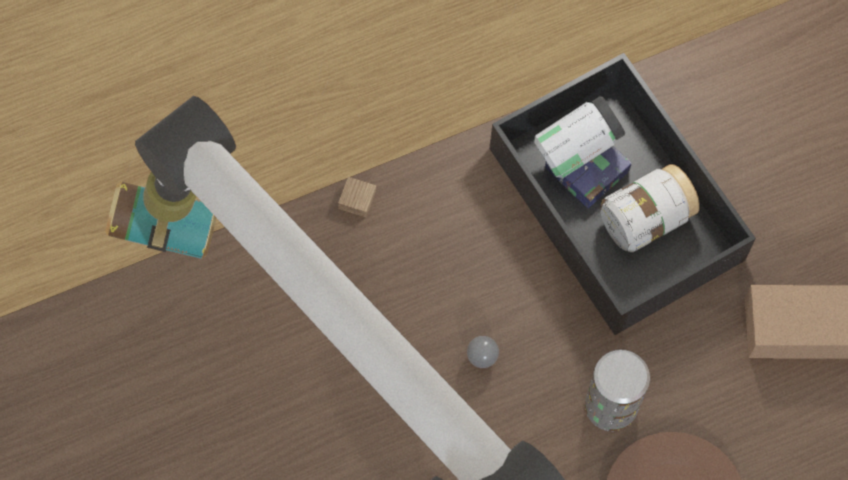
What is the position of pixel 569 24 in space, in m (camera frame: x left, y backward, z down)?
(-0.253, -3.455, -0.375)

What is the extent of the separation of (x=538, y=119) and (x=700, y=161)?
0.221 meters

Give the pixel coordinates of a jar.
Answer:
[649,208]

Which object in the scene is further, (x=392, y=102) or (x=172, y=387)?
(x=392, y=102)

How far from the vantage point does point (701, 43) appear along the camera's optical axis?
265.4cm

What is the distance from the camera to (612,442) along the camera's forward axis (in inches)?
96.11

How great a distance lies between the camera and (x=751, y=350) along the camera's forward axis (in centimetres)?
246.8

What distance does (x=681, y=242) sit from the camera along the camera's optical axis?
254.1 centimetres

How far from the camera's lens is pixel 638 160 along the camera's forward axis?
2584 mm

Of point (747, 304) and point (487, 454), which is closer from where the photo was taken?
point (487, 454)

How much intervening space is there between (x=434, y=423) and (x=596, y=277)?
59.1 cm

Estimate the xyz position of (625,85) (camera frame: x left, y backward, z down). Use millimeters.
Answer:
(-264, -2599, -202)

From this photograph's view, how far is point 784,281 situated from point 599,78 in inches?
13.89

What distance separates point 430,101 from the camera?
3.393 meters

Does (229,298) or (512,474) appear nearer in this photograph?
(512,474)

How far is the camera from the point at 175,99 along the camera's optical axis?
338.3 cm

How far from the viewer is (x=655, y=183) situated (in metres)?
2.490

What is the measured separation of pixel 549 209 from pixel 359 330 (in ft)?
1.910
